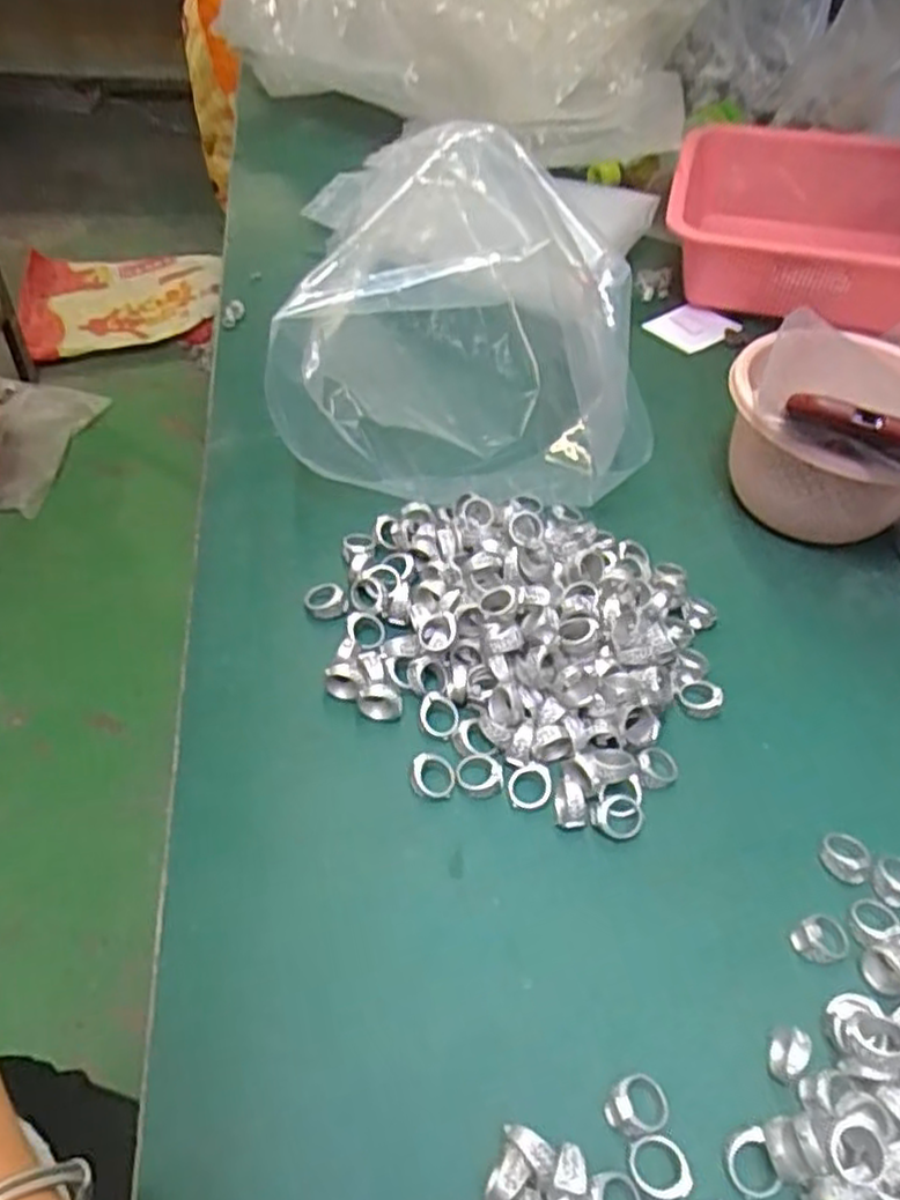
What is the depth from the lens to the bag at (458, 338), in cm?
62.3
